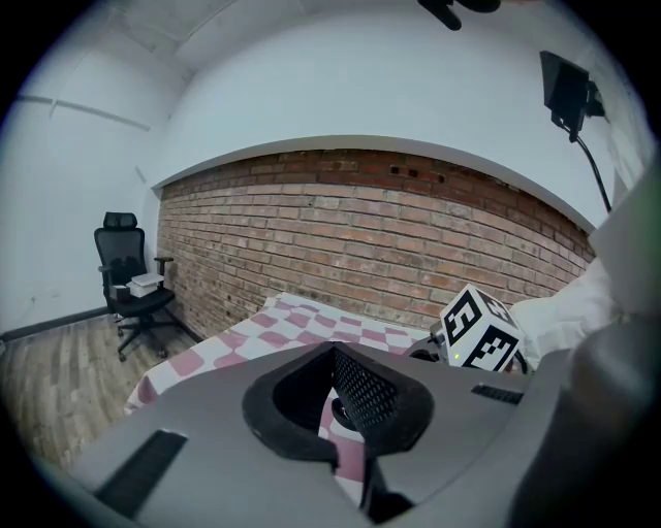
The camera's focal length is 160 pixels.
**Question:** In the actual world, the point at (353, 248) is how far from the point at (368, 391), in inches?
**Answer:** About 23.2 in, straight-line.

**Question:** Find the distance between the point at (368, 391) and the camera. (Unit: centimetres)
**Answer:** Estimated at 6.5 cm.

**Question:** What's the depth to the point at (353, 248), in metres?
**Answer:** The depth is 0.635 m.

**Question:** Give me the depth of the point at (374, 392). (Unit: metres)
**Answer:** Close to 0.062 m.

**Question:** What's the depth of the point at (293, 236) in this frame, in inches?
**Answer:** Somewhere near 27.8 in.

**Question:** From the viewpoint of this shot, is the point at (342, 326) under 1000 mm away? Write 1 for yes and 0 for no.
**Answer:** 1

